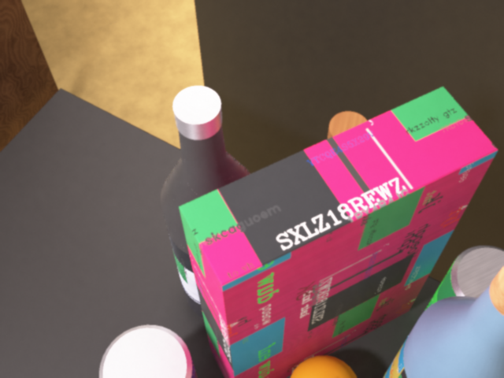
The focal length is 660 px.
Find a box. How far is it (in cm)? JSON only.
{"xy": [331, 235], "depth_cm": 38.8}
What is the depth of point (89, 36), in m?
1.835
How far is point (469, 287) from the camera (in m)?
0.542
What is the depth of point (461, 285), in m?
0.543
